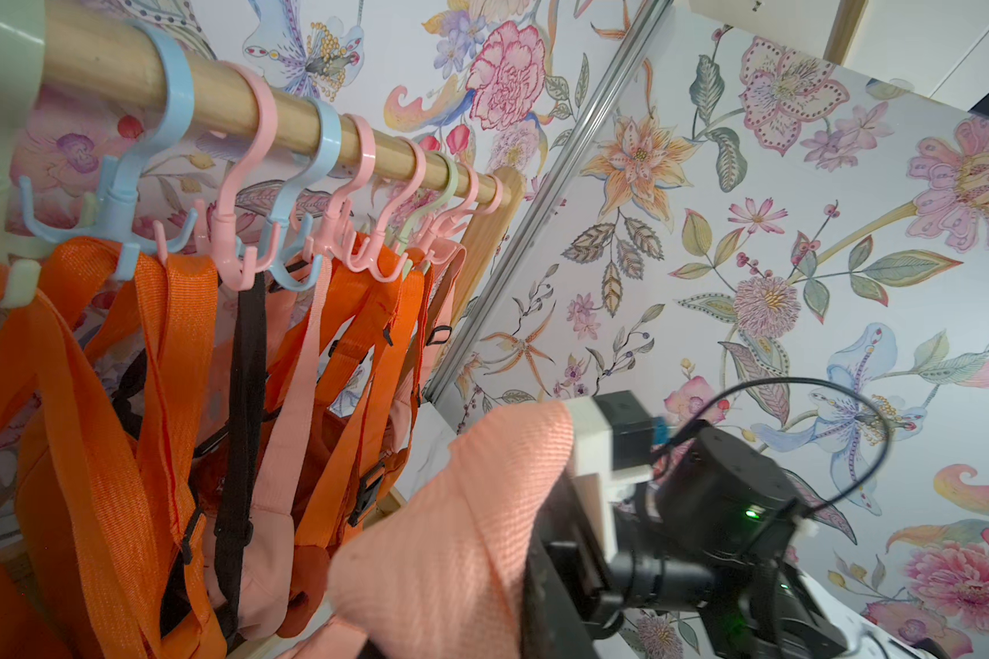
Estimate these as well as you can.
Left or right of the gripper: the blue hook at <119, 175>?
left
How deep is the strap at <249, 339> relative to the fingertips, in the gripper's pointing direction in inches? Leave out the unit.
7.1
Could you tell me how far to the left or right the strap at <249, 339> is from the fingers in inches? Leave out the unit. Count left as positive.
6.4
Depth to the blue hook at <119, 175>, please. Report lengths in inches. Leave out the unit.
7.3
In the wrist cam, what up/down offset separates the end effector's pointing axis from the blue hook at <119, 175> in inches? Leave out the unit. Use signs: + is up.
2.7
